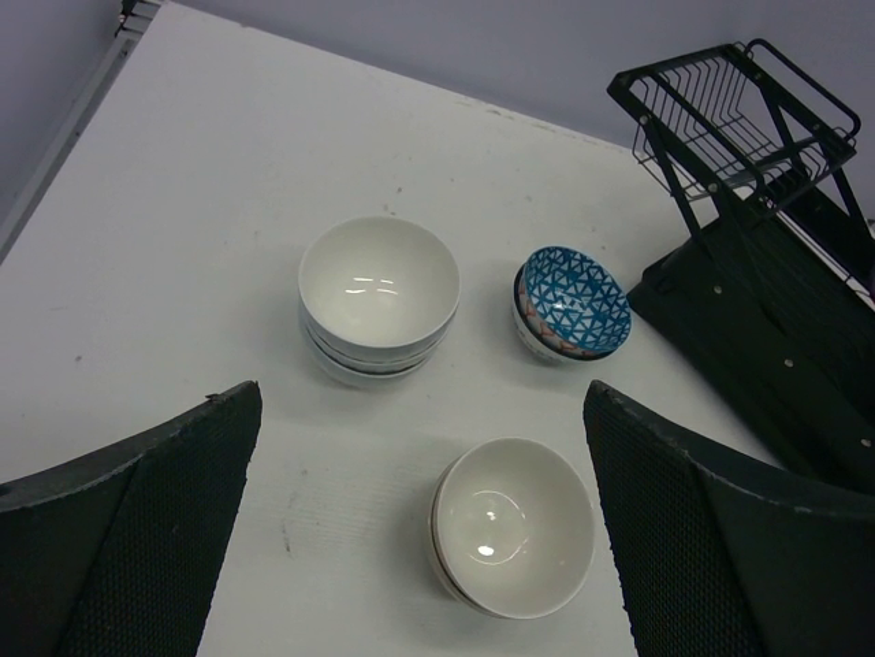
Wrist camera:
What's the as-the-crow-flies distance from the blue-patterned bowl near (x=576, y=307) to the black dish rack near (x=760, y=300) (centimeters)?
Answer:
17.2 cm
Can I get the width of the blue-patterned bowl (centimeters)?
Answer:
11.7 cm
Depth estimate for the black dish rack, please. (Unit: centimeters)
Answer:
50.2 cm
